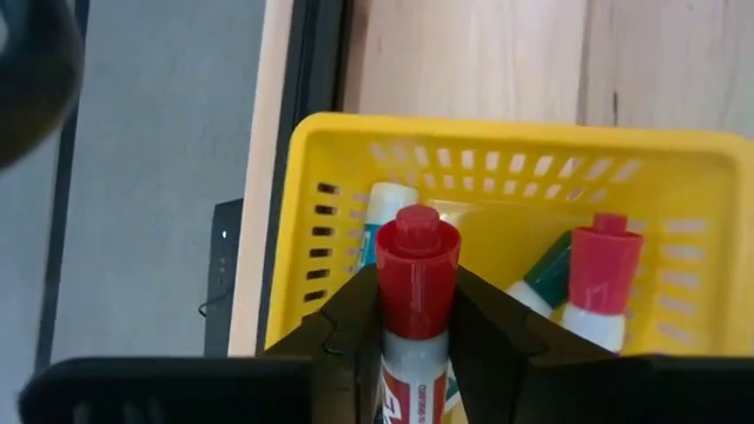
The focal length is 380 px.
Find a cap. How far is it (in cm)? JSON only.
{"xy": [606, 247], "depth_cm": 10.8}
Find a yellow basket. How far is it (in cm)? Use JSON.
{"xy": [516, 180], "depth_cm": 12.3}
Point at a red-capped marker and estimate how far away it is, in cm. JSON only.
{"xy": [417, 239], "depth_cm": 7.7}
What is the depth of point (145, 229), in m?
1.268
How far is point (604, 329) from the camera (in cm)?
10.8
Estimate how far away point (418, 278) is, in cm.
7.8
